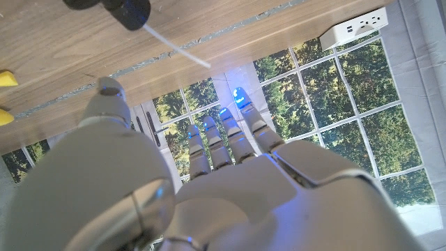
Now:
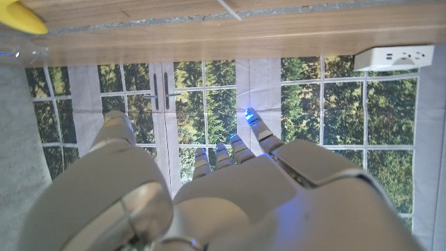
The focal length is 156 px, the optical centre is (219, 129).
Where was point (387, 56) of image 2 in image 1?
[348, 29]
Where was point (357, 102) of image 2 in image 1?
[335, 78]
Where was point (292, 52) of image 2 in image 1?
[262, 53]
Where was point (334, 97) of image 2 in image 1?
[314, 80]
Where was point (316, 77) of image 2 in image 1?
[291, 67]
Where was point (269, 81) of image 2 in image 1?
[249, 86]
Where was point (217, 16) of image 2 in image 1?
[181, 48]
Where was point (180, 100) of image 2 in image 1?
[169, 133]
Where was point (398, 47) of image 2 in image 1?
[354, 19]
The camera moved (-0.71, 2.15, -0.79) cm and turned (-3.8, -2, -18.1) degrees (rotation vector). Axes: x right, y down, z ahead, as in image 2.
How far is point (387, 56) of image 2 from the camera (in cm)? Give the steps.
Same point in image 1: (348, 29)
Lens distortion: small, but non-square pixels can throw off triangulation
Depth by eye ≈ 41.2 cm
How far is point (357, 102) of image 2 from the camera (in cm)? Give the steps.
Same point in image 1: (335, 78)
Lens distortion: small, but non-square pixels can throw off triangulation
Depth by eye ≈ 49.4 cm
